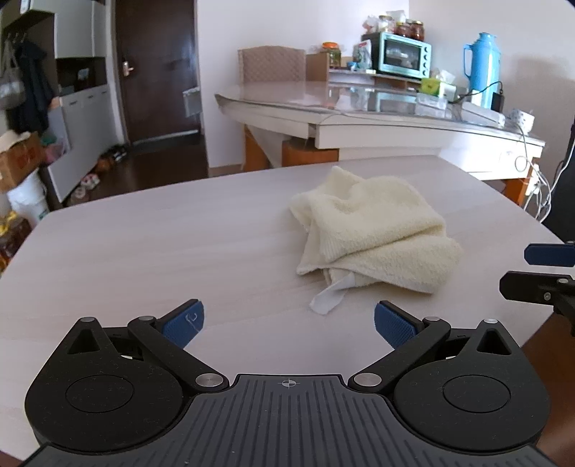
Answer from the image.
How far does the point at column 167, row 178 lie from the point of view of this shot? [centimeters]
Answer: Around 198.4 cm
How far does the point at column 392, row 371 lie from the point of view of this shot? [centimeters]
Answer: Around 6.0 cm
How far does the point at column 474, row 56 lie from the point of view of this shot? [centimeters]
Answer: Around 66.2 cm
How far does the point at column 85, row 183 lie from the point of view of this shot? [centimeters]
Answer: Around 181.0 cm
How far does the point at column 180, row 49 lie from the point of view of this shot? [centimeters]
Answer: Around 240.0 cm
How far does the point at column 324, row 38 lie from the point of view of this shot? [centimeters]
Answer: Around 149.6 cm
